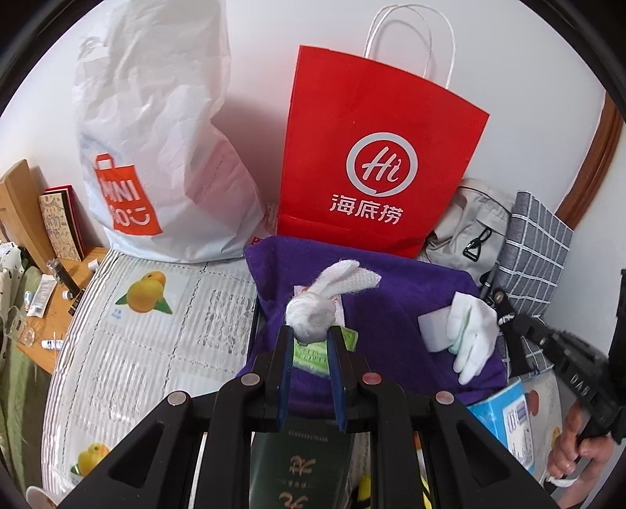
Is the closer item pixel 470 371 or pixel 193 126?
pixel 193 126

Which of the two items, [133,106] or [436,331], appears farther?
[436,331]

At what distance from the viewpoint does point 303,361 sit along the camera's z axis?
0.721ft

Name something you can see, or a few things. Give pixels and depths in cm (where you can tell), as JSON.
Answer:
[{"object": "white knit glove", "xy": [333, 292]}, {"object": "purple towel", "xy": [399, 309], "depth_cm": 31.2}]

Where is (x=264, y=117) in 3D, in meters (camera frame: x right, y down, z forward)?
(-0.067, -0.231, 0.302)

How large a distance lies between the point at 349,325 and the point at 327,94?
26.1 centimetres

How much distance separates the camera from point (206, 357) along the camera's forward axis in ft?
0.766

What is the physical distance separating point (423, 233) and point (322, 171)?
17.5 cm

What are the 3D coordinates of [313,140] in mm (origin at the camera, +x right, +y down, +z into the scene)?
(4, -142, 233)

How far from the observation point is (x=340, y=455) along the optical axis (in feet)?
0.480

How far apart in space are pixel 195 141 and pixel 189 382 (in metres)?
0.232

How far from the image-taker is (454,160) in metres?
0.230

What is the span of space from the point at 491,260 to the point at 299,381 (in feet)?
1.180

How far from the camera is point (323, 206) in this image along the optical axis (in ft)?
0.991

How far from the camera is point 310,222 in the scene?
32.5 centimetres

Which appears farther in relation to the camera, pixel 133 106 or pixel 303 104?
pixel 303 104

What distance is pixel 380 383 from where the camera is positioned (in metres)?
0.071

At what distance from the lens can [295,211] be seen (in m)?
0.314
